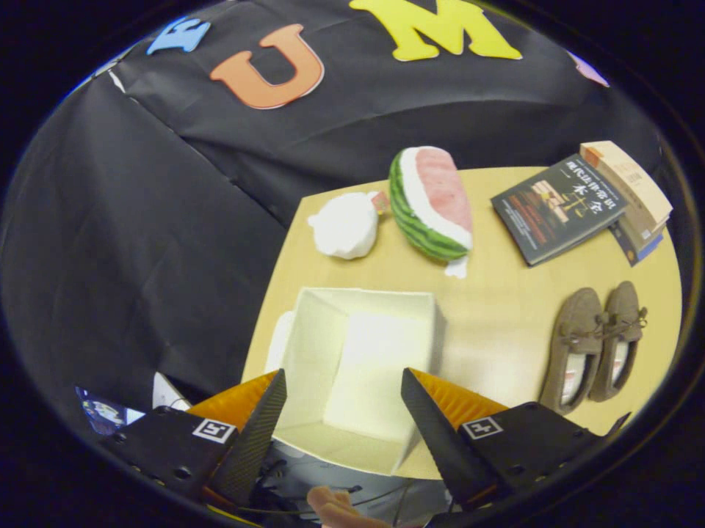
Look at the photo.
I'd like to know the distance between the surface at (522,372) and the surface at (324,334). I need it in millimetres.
347 millimetres
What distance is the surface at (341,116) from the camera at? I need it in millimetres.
547 millimetres
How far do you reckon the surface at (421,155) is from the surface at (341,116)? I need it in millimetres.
312 millimetres
